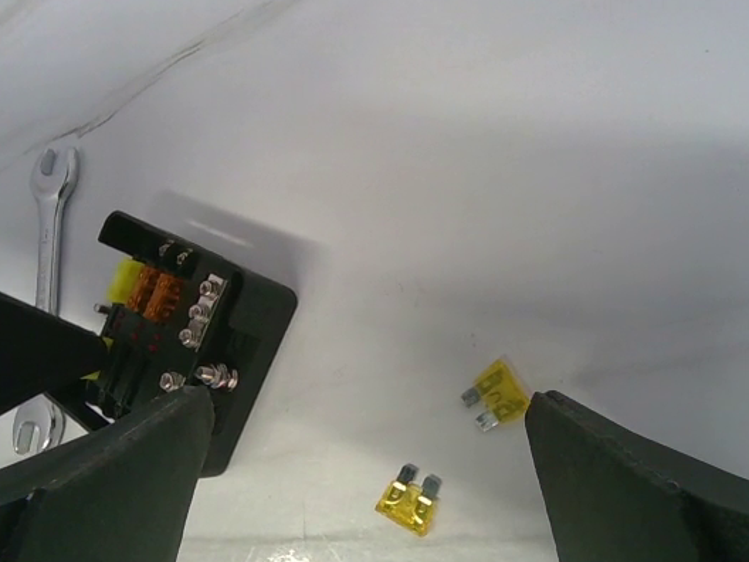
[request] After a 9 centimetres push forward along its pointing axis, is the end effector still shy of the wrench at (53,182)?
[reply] yes
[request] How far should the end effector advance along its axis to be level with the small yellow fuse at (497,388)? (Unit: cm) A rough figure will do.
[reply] 2
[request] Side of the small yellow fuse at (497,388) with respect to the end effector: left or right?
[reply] right
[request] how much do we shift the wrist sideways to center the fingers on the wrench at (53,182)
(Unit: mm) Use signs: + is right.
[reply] -176
